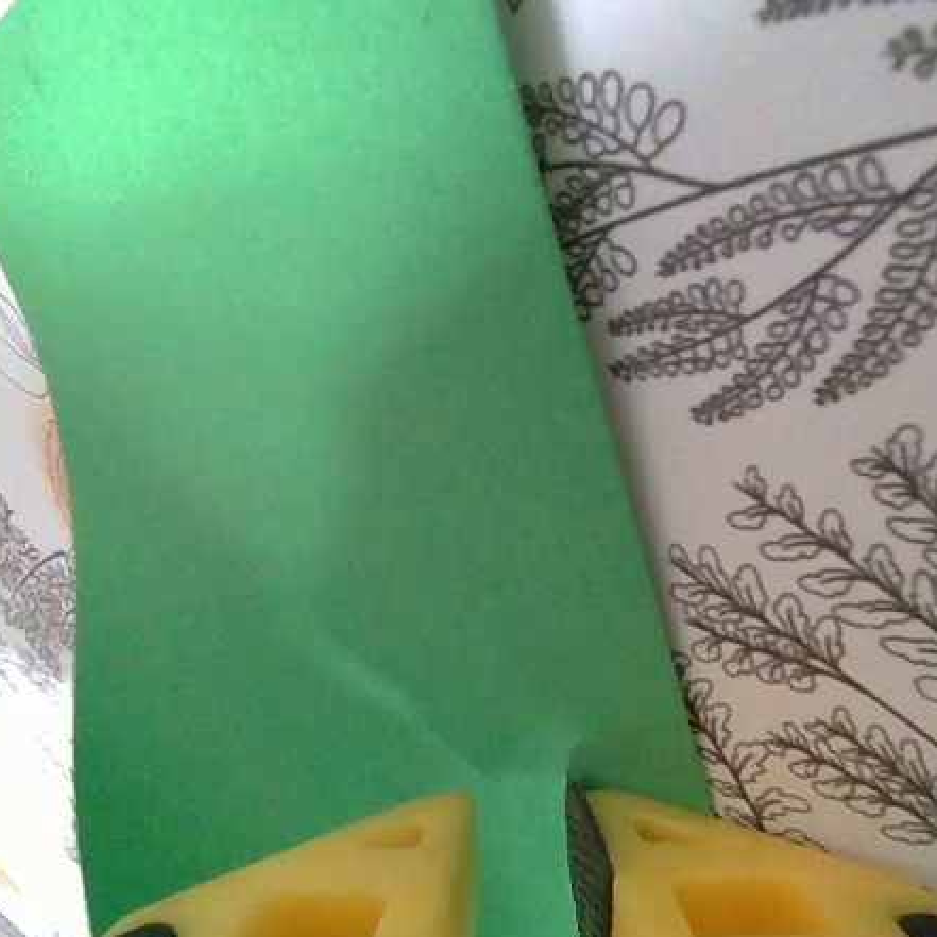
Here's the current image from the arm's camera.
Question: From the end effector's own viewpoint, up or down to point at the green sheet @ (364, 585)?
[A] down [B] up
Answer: B

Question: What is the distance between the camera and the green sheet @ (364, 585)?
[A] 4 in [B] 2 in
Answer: A

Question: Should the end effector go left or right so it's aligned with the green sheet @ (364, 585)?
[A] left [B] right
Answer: A

